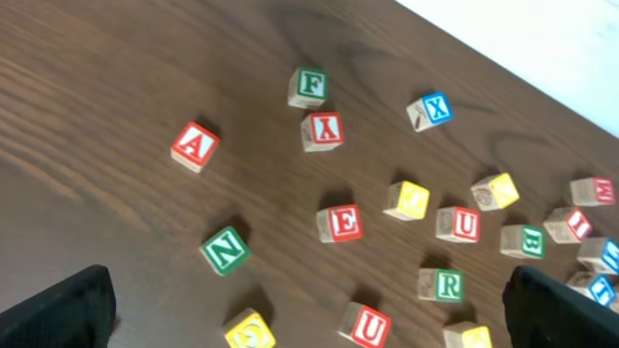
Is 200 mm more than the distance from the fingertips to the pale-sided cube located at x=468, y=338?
no

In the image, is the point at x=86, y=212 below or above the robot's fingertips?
above

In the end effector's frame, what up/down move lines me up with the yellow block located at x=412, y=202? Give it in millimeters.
149 mm down

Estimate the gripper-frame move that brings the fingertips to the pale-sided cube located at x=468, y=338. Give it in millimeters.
150 mm to the right / 252 mm down / 186 mm forward

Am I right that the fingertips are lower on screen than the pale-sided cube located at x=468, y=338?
no

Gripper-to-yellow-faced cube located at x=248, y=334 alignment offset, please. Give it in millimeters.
45 mm to the left / 201 mm down

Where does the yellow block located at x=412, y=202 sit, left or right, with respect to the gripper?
right

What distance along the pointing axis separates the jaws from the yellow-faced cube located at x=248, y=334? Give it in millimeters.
149 mm

